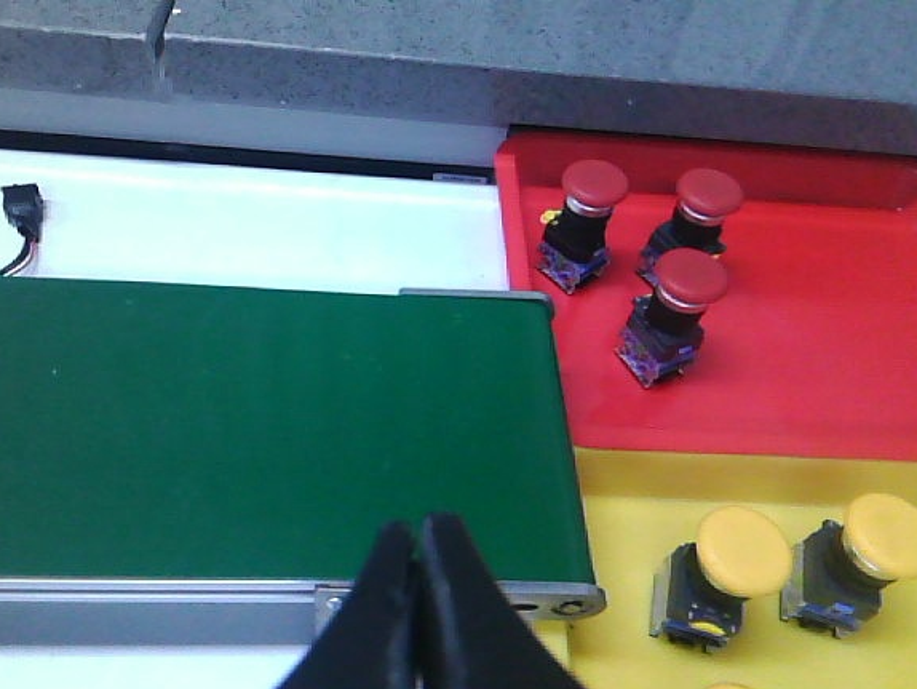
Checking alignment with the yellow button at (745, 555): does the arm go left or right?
Looks like right.
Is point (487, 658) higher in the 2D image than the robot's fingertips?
No.
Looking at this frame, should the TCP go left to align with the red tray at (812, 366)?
no
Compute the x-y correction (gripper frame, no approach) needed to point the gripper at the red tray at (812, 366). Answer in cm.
Move 23.1 centimetres right and 9.6 centimetres down.
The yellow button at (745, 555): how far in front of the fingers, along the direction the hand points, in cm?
Still 16.7 centimetres.
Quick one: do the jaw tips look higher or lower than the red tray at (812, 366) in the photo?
The jaw tips are lower in the photo.
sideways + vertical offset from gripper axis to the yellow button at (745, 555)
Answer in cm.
It's 12.5 centimetres right and 10.7 centimetres down.
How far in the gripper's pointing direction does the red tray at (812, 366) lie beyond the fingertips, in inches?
The red tray at (812, 366): 13.7 inches.
